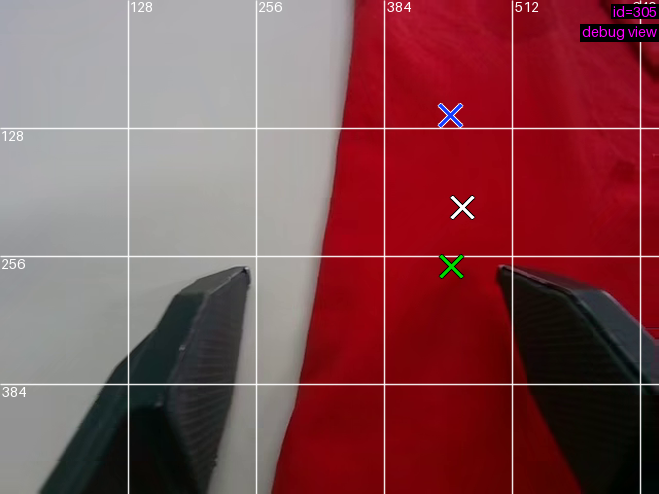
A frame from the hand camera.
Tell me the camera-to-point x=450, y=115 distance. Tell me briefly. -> Somewhere near 0.134 m.
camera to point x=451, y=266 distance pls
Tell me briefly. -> About 0.105 m from the camera.
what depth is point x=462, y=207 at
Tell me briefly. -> 0.116 m from the camera.
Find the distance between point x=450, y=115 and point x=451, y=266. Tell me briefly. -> roughly 0.057 m
